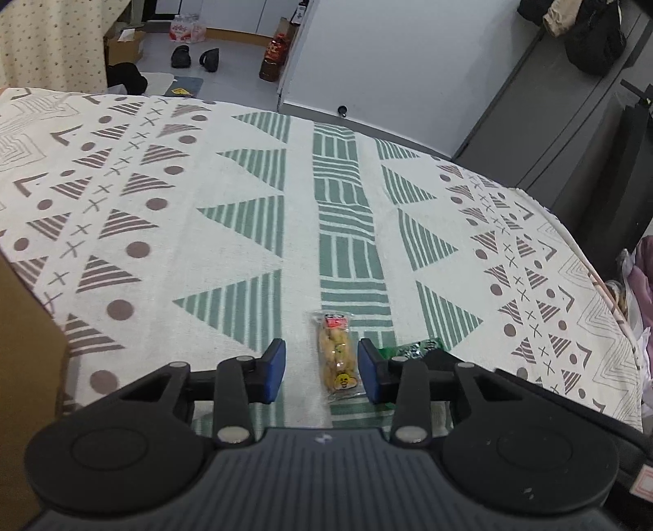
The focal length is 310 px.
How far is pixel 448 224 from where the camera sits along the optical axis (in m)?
0.32

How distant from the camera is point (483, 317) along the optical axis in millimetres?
256

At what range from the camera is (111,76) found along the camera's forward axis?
2.756 ft

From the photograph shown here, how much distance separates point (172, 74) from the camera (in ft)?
4.01

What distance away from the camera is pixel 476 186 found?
40.0 centimetres

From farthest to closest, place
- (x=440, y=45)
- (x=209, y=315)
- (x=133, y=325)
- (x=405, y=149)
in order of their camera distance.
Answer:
(x=440, y=45), (x=405, y=149), (x=209, y=315), (x=133, y=325)

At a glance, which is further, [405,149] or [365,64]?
[365,64]

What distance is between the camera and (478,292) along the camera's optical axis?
0.27 meters

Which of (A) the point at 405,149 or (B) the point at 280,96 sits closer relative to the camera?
(A) the point at 405,149

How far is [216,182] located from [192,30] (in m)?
2.18

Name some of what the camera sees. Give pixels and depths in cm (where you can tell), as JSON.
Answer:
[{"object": "white cabinet", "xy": [388, 61], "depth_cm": 103.1}, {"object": "green snack packet", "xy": [412, 349]}, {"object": "red-capped bottle", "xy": [274, 57], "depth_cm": 130.4}, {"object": "brown cardboard box", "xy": [25, 347]}, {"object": "patterned tablecloth", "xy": [204, 229], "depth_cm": 21.5}]

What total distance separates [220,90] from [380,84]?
766 mm

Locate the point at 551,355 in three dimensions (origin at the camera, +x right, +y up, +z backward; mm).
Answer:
(257, -93, -260)

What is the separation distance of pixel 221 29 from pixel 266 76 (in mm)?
962

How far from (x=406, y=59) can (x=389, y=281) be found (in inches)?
48.36

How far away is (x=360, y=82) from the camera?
112.2 centimetres

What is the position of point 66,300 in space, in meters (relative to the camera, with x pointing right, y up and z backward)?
(-0.166, -0.017, -0.144)

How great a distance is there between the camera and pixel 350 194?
0.30 m
